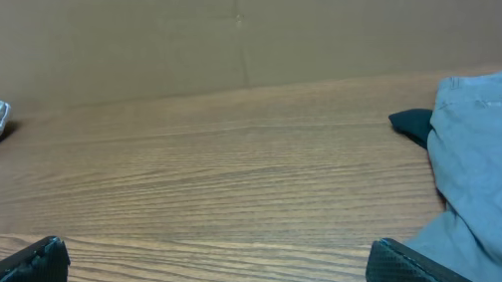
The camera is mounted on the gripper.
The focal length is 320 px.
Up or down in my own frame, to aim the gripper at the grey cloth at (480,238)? To aim directly at the grey cloth at (480,238), the end effector must shift, in its own frame, down.
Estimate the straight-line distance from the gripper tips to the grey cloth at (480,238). Distance from the claw tips to the grey cloth at (480,238) is estimated at 254 millimeters.
